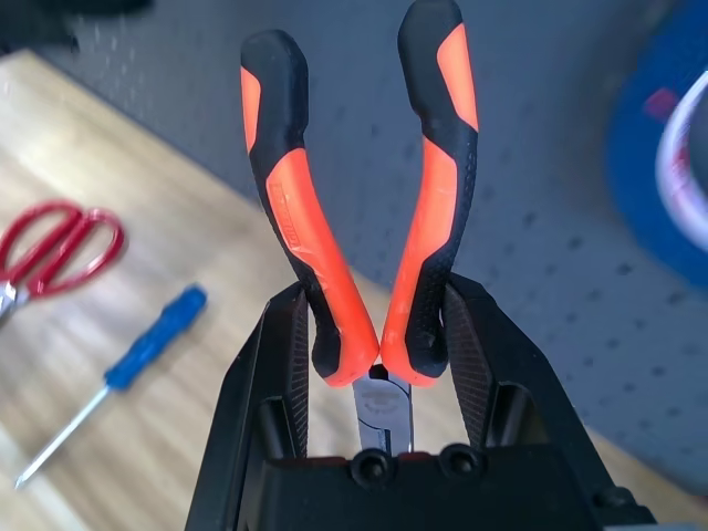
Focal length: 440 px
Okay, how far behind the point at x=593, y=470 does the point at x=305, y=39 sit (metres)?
0.184
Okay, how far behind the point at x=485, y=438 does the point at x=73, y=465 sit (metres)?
0.169
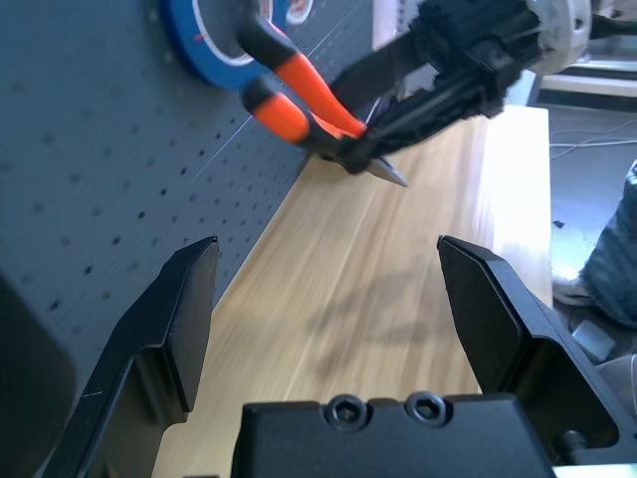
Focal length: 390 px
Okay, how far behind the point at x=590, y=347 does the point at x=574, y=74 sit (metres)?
1.166
